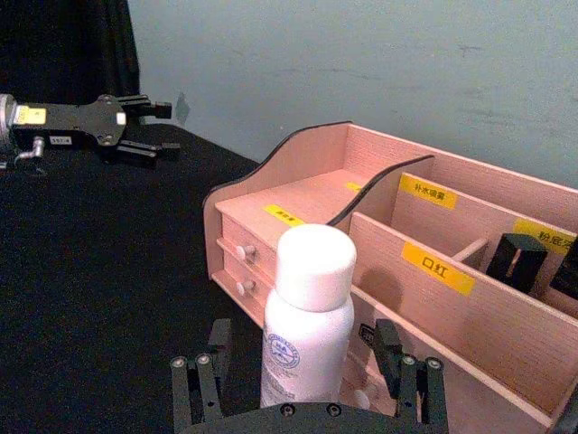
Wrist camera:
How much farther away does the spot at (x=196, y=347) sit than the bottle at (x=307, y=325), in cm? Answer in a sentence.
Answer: From the camera, the spot at (x=196, y=347) is more distant than the bottle at (x=307, y=325) by 12.8cm.
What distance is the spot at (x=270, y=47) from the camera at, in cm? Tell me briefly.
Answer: The spot at (x=270, y=47) sits 56.8cm from the camera.
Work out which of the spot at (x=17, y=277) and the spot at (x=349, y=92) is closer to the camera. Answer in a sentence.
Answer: In the comparison between the spot at (x=17, y=277) and the spot at (x=349, y=92), the closer to the camera is the spot at (x=17, y=277).
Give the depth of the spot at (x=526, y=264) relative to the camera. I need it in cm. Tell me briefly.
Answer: Measured from the camera, the spot at (x=526, y=264) is 21.0cm away.
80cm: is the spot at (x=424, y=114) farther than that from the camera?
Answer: no
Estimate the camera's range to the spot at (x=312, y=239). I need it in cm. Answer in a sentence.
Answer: Looking through the camera, the spot at (x=312, y=239) is about 15.7cm away.
